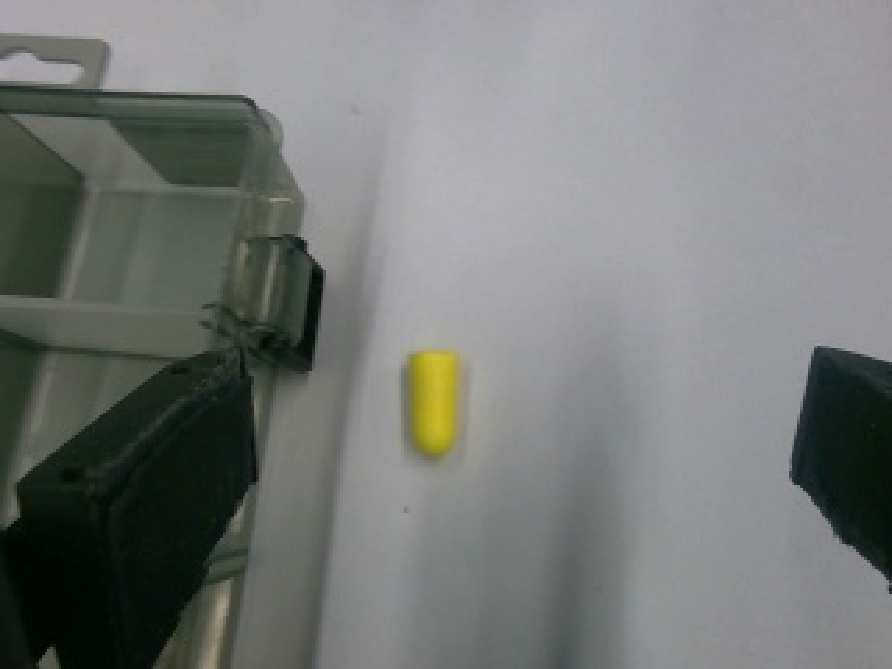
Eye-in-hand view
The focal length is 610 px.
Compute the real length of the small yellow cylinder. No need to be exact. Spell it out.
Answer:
Twenty-five millimetres
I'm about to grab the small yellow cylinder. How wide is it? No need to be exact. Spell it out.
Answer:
Eleven millimetres
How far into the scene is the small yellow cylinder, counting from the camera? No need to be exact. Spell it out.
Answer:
One hundred forty-five millimetres
